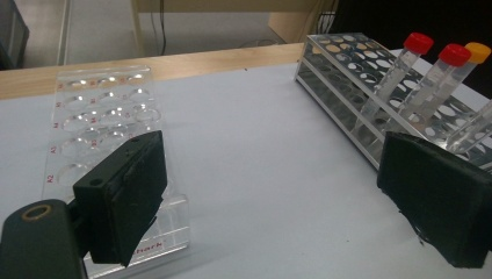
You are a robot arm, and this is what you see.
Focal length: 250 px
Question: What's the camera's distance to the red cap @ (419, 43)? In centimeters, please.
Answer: 22.9 cm

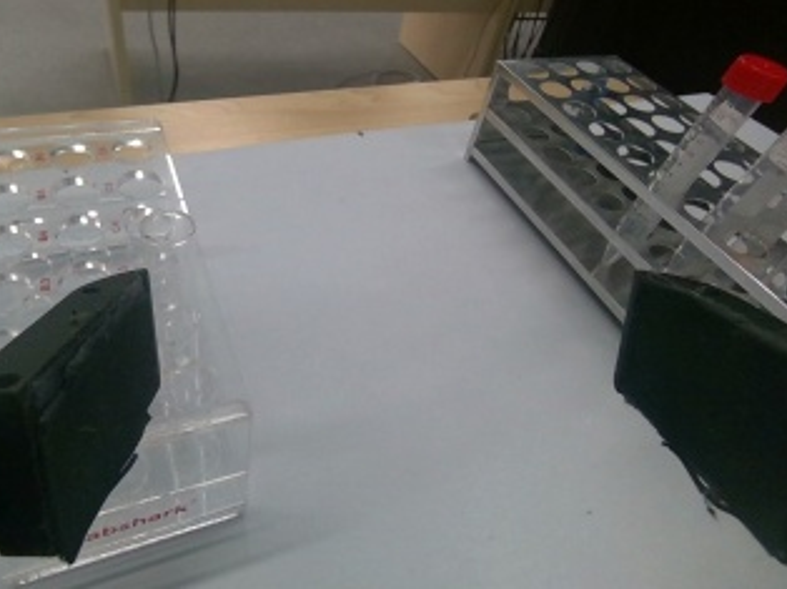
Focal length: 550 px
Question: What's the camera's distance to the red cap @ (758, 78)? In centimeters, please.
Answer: 22.1 cm

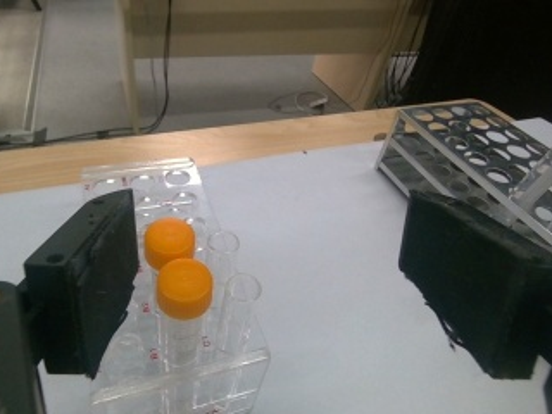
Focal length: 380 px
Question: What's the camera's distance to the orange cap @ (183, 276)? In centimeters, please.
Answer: 13.8 cm

